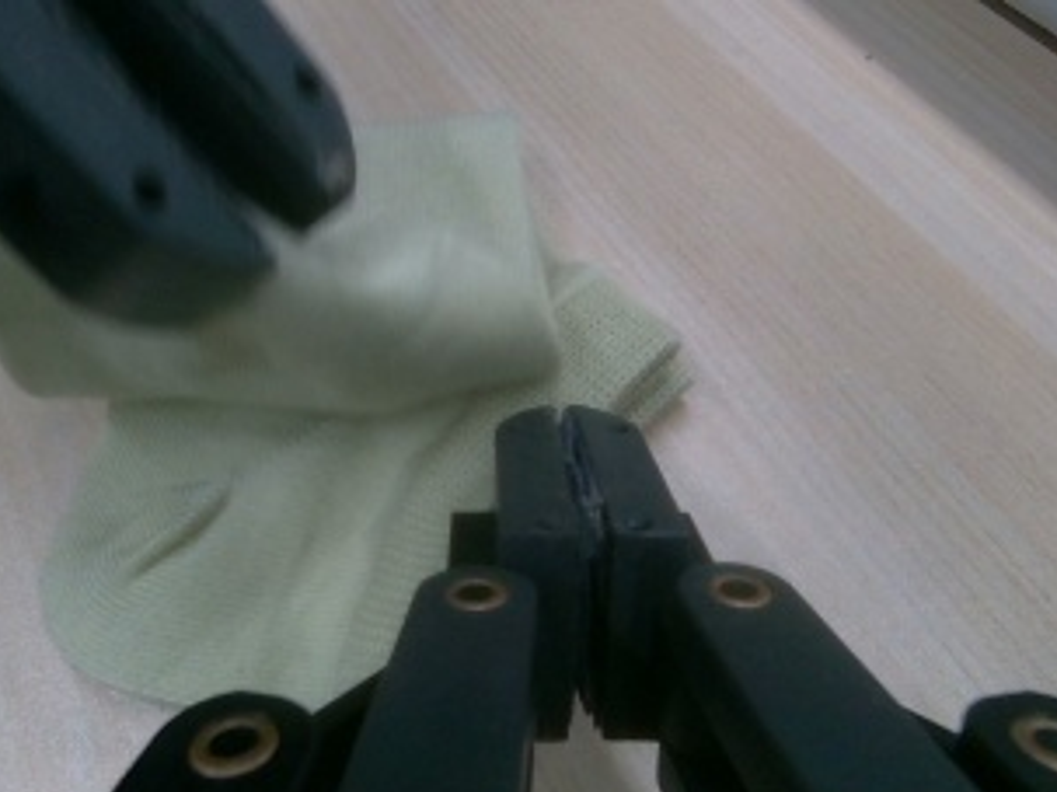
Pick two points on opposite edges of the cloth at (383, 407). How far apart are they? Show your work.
True size ≈ 9.9 cm
Endpoints: (85, 471), (676, 346)
Size in the image = sqrt((676 - 85)^2 + (471 - 346)^2) = 604 px
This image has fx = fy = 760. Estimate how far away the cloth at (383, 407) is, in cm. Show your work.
Depth = focal length * true size / size in the image = 760 * 9.9 / 604 = 12.5 cm
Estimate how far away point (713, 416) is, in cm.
12.5
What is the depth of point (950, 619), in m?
0.11
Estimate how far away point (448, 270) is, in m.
0.11
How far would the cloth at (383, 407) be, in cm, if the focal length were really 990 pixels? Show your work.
Depth = focal length * true size / size in the image = 990 * 9.9 / 604 = 16.2 cm
